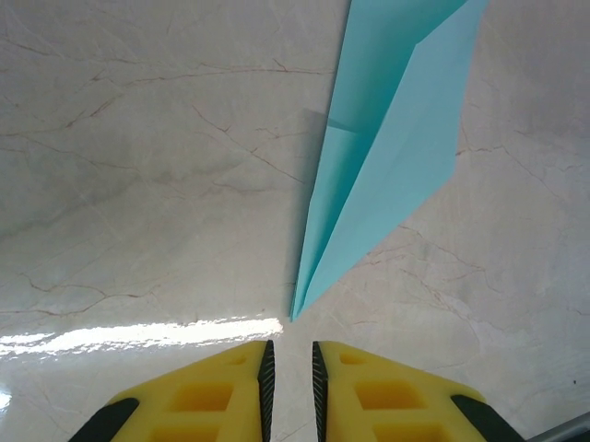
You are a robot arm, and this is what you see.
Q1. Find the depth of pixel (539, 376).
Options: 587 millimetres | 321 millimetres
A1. 321 millimetres

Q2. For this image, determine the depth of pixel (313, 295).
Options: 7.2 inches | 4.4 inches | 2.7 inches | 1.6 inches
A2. 7.2 inches

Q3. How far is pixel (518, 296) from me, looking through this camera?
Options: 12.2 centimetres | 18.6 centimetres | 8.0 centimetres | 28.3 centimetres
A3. 28.3 centimetres

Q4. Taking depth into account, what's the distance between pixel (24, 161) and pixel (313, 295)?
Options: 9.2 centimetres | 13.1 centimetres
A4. 13.1 centimetres

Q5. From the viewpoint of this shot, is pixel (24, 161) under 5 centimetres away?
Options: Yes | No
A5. No

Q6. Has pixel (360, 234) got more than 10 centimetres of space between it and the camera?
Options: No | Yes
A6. Yes

